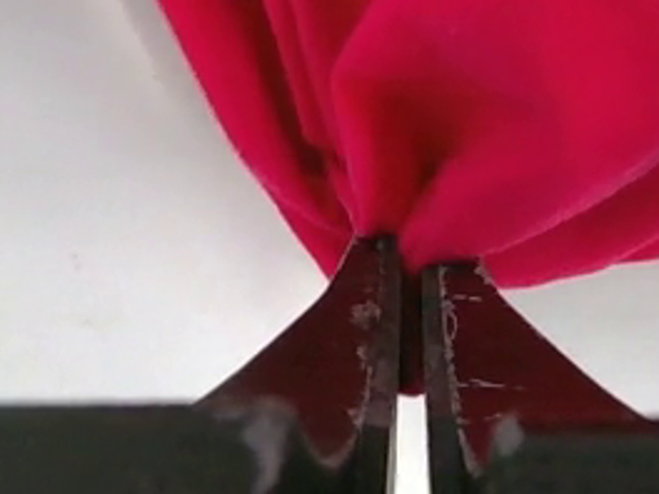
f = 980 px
Query: Camera-to-surface at (540, 308) range in cm?
Result: approx. 19.7 cm
Query: Camera-to-surface at (500, 225) range in cm?
Result: approx. 12.5 cm
Query: Camera-to-surface at (622, 333) range in cm?
Result: approx. 20.3 cm
Query: Camera-to-surface at (448, 350) range in cm?
Result: approx. 9.3 cm
